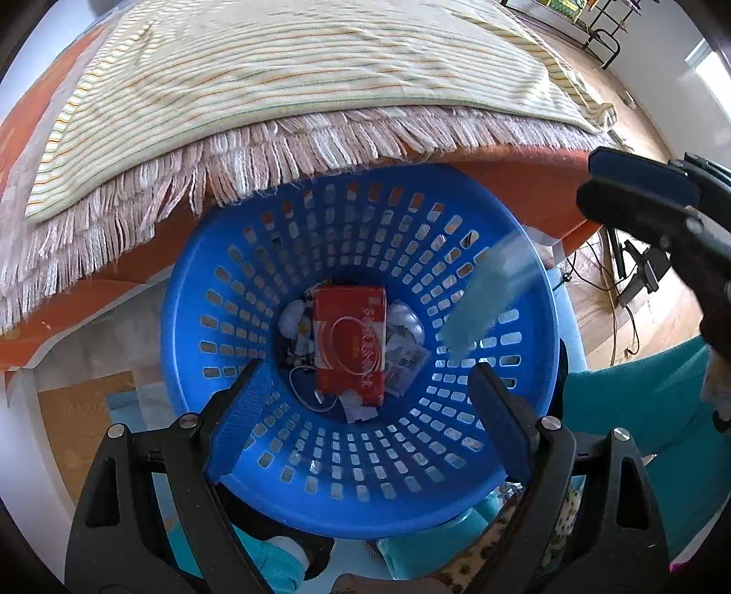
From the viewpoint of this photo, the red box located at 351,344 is 0.272 m away.
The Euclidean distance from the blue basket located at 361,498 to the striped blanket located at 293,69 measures 0.261 m.
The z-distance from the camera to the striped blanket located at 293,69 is 0.112 m.
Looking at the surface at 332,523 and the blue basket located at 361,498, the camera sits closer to the surface at 332,523.
